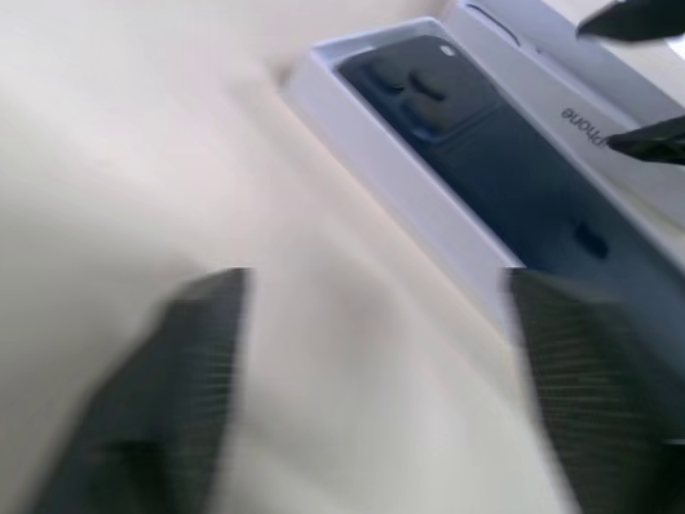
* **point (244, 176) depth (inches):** 5.8
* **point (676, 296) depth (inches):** 7.5
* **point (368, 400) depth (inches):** 4.9
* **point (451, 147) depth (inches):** 6.6
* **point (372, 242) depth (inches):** 6.2
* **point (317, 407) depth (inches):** 4.6
